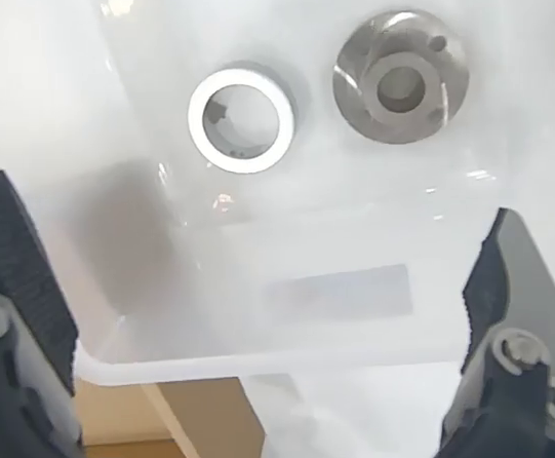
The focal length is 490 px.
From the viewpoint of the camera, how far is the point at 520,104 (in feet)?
0.70

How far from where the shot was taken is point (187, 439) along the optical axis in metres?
0.25

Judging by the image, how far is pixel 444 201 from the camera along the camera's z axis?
23.4 cm

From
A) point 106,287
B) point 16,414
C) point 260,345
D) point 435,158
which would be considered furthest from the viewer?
point 435,158

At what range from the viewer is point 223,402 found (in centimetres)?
29.6

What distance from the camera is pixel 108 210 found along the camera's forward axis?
0.22m

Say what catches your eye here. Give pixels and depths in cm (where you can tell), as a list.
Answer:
- flanged hub (397,91): 19.8 cm
- silver ring (242,129)
- pale sticker (339,294)

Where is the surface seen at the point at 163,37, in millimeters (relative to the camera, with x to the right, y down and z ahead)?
(-52, -88, 216)

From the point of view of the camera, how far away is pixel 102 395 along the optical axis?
347mm

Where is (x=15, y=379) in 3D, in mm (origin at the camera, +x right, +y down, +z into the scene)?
(-43, 25, 78)

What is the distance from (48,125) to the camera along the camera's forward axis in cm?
19.3

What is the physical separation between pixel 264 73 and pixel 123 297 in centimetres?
11.5

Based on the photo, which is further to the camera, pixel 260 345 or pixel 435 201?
pixel 435 201

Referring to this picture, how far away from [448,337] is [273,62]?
13.3 centimetres

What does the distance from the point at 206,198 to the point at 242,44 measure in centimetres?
8.0

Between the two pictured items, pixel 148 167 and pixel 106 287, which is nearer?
pixel 106 287

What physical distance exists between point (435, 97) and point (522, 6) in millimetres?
51

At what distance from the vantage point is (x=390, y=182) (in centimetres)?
23.8
